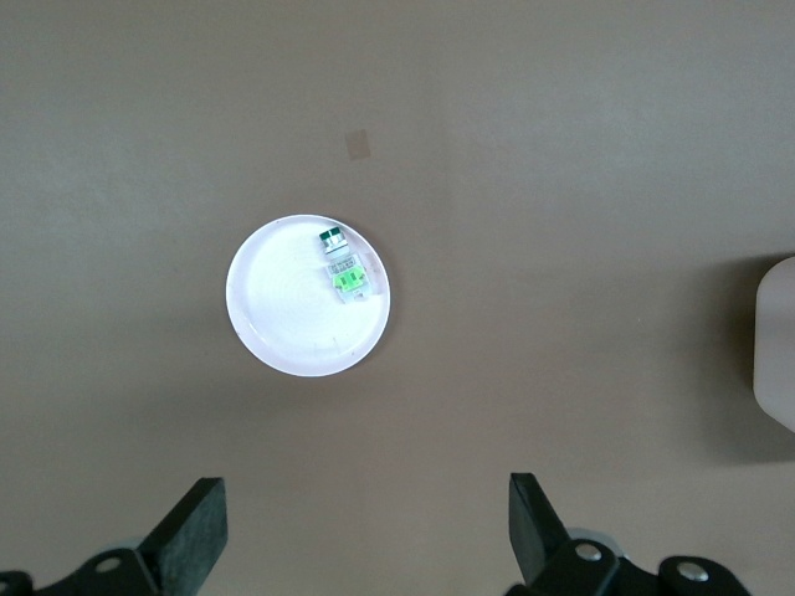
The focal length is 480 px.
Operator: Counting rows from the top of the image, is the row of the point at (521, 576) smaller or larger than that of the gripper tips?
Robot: larger
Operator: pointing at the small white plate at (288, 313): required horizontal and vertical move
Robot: left: 121 millimetres, up: 16 millimetres
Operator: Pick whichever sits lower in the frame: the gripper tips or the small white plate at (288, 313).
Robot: the gripper tips
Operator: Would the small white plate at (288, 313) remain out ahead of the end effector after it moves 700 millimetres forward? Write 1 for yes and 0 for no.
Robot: 0
